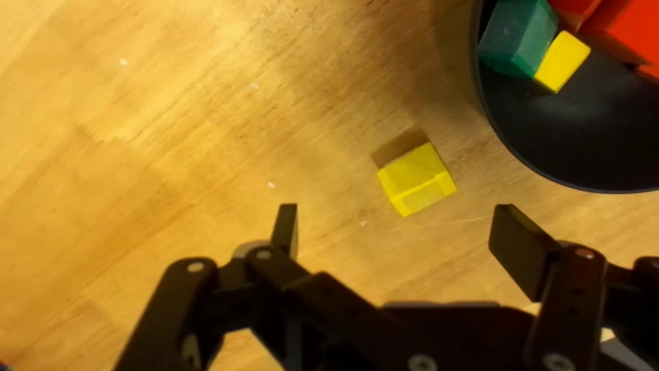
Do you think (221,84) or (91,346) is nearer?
(221,84)

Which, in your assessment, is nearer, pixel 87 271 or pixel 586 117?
pixel 586 117

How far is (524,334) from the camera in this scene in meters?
0.086

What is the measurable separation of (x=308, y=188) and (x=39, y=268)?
0.834 ft

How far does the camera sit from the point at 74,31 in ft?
0.806

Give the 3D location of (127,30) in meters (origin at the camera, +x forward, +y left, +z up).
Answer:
(0.244, 0.131, 0.101)

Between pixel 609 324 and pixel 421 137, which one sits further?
pixel 421 137

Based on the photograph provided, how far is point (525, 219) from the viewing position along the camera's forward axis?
142mm

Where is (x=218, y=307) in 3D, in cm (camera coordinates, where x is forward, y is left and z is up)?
(11.0, 3.3, -3.5)

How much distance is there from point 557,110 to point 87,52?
30.8cm

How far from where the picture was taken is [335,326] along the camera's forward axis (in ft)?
0.263

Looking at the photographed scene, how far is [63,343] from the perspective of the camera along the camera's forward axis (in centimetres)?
37.1

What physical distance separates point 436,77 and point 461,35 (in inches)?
1.11

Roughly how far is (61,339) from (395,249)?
0.336 metres

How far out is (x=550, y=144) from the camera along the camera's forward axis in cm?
22.2

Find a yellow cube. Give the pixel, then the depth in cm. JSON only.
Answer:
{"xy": [562, 60], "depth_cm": 21.5}

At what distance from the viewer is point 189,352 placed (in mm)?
81

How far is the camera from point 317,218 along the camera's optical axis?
29.5 centimetres
